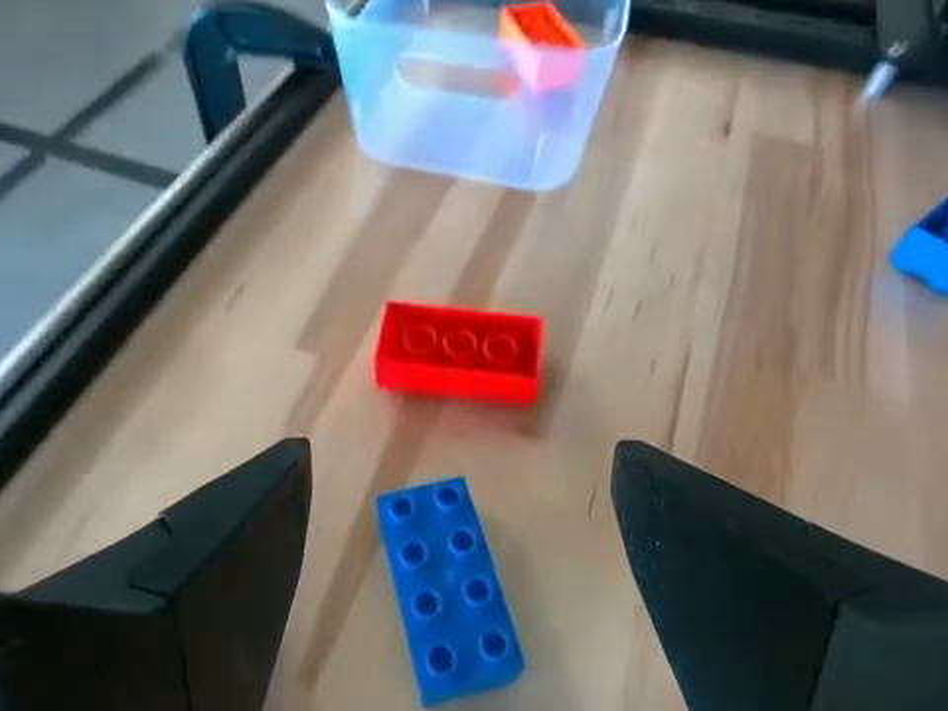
What's the spacing between the jaw tips and the red block at (453, 352) (inches)? Answer: 5.6 inches.
gripper pushed 3.5 inches where it points... still short of the blue block at (457, 619)? Yes or no? Answer: No.
aim check on the blue block at (457, 619), tolerance 1.3 inches
Yes or no? Answer: No.
